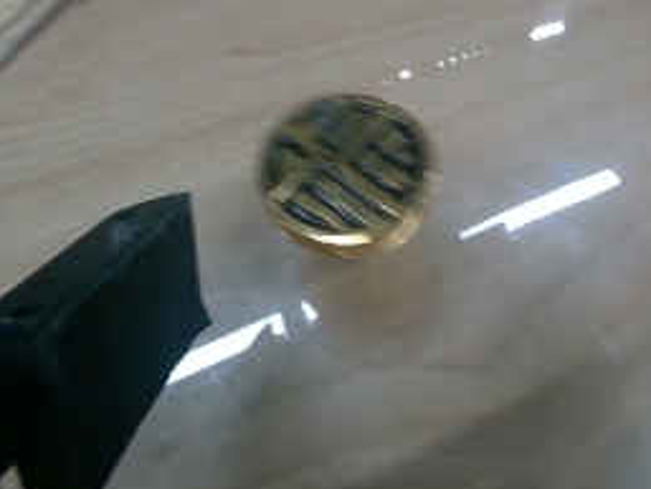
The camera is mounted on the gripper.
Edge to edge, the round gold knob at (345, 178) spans 3.1 cm.
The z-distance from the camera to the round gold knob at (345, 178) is 10.0 cm.
